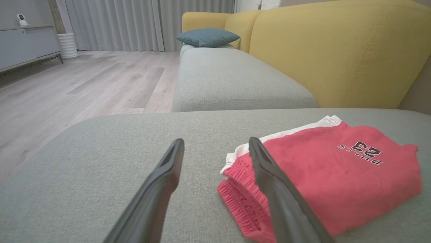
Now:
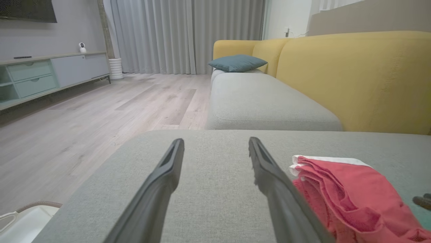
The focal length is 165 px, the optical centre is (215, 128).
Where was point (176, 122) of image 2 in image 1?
[141, 104]
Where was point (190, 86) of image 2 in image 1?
[158, 65]
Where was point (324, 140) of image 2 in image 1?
[301, 119]
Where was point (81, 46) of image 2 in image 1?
[20, 18]
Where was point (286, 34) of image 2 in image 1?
[259, 7]
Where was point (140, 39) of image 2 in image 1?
[95, 9]
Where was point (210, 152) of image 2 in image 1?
[166, 142]
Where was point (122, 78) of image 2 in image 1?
[77, 57]
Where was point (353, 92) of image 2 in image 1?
[328, 66]
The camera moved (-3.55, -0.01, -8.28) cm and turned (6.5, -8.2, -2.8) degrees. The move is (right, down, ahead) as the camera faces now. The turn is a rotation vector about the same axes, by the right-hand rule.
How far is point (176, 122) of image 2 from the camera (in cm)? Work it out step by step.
In image 1: (141, 104)
Lens distortion: small
Corrected for the turn = (141, 104) rotated by (-6.5, 8.2, 2.8) degrees = (169, 121)
Disparity in x = 169 - 176 = -7 px, too small to triangulate
Depth ≈ 141.4 cm
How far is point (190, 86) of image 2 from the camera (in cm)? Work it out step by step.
In image 1: (158, 65)
Lens distortion: small
Corrected for the turn = (158, 65) rotated by (-6.5, 8.2, 2.8) degrees = (187, 86)
Disparity in x = 187 - 190 = -3 px, too small to triangulate
Depth ≈ 257.5 cm
